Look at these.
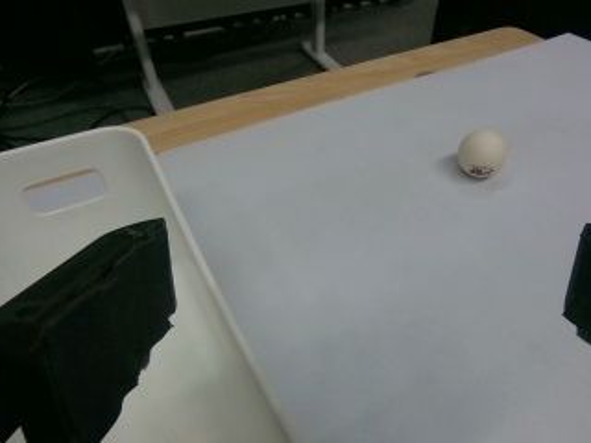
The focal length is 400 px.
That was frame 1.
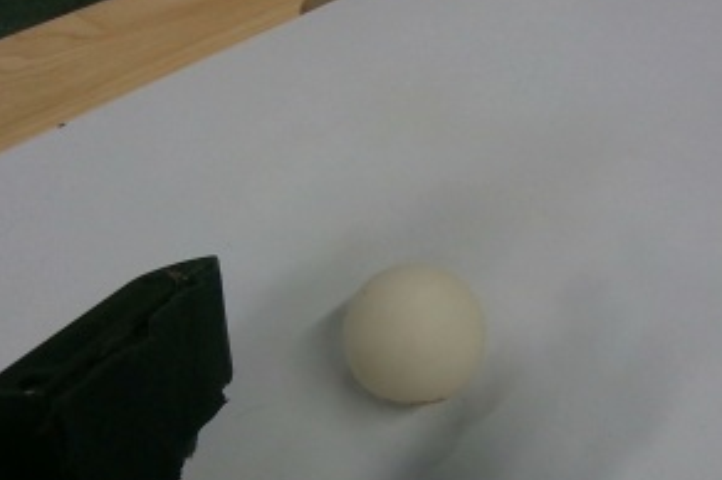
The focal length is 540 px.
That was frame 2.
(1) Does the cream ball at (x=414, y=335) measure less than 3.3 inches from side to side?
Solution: yes
